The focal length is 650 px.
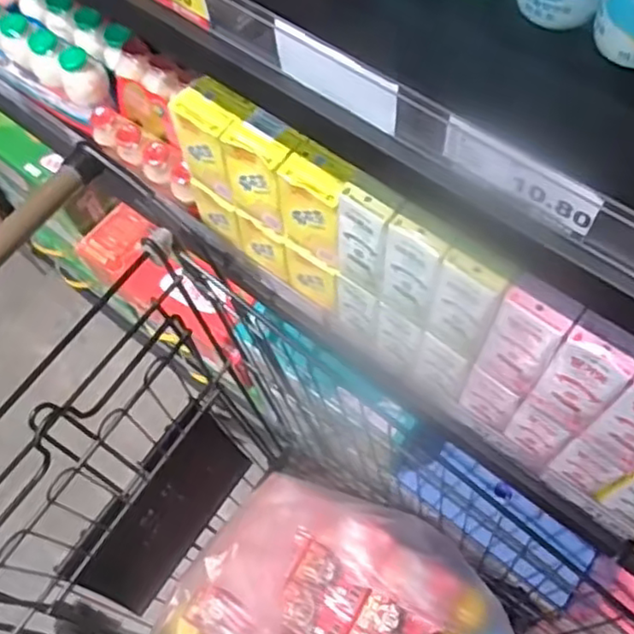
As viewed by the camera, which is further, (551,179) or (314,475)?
(314,475)

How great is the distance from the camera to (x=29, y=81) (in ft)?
2.690

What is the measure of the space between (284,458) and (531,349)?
0.541 meters

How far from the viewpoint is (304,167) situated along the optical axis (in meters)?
0.564

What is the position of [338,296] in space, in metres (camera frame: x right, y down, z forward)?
(0.022, -0.020, 0.659)

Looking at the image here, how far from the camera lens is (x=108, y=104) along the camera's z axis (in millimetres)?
784

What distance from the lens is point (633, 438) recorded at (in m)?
0.475

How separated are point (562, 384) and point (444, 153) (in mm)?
219

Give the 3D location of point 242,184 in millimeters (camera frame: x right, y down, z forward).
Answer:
(-71, -125, 619)

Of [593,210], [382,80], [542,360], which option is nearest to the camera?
[593,210]

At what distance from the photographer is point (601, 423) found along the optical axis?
494 millimetres

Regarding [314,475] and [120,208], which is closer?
[314,475]

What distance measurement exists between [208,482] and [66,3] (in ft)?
1.965

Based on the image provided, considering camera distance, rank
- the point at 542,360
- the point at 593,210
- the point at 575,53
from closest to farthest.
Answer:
the point at 593,210 < the point at 575,53 < the point at 542,360

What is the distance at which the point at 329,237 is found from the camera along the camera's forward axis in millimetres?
593

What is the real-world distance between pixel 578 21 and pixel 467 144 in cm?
13.0

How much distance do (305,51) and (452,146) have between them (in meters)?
0.111

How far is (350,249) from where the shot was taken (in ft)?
1.860

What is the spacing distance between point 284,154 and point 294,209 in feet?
0.170

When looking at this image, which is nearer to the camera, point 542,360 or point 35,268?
point 542,360

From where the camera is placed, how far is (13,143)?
1.101 metres

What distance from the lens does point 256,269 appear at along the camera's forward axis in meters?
0.762

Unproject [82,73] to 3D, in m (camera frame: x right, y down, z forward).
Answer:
(-0.273, -0.284, 0.762)
